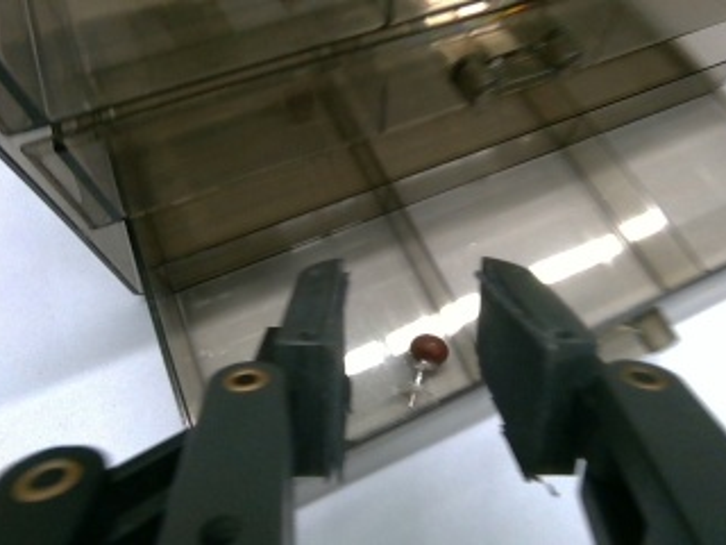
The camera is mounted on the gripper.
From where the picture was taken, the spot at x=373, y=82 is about 12 centimeters away.
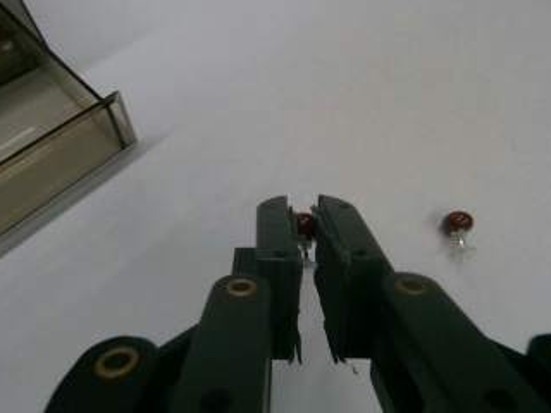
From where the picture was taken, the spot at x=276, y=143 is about 17 centimeters away.
